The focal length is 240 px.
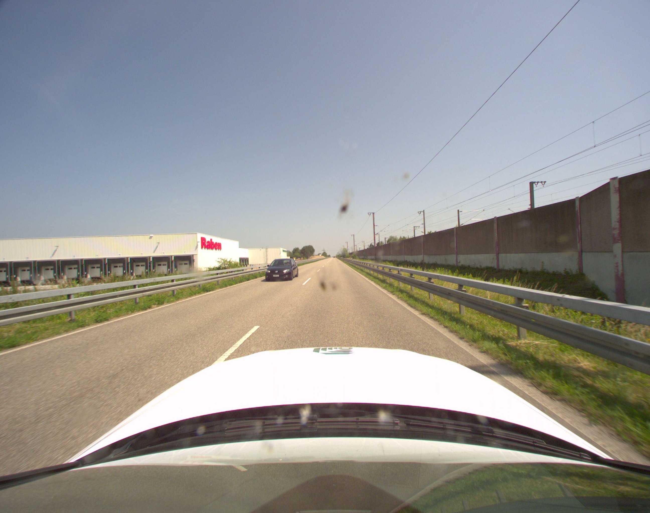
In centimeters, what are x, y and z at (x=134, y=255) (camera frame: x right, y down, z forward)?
(-3679, 17, 4589)

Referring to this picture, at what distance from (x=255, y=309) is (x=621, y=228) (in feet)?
36.6

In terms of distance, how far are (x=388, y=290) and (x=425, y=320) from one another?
4706mm

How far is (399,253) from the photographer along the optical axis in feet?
123

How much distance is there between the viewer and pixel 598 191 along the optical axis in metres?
8.39

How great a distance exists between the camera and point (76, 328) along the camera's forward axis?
566cm

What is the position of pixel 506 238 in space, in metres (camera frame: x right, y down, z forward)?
(10.30, -0.96, 14.14)

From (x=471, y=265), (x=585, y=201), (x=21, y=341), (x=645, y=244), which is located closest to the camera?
(x=21, y=341)

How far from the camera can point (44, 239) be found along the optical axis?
148 ft

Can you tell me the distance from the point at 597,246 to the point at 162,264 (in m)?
56.0

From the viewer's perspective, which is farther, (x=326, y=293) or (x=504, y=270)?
(x=504, y=270)

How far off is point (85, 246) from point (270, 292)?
182ft

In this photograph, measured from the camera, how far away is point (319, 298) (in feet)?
29.2

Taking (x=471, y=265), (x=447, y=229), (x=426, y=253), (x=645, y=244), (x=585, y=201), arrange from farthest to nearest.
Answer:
(x=426, y=253), (x=447, y=229), (x=471, y=265), (x=585, y=201), (x=645, y=244)

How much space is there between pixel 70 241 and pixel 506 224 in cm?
6633

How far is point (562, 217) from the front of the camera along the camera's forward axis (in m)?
10.7

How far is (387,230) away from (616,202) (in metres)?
52.7

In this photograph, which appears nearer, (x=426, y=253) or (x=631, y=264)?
(x=631, y=264)

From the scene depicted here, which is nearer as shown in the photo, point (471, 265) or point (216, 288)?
point (216, 288)

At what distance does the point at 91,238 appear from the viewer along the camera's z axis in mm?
45516

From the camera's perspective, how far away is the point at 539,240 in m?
11.9

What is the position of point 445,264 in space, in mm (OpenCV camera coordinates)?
(10505, 847, 21931)

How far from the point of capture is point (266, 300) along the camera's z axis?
8.76 meters
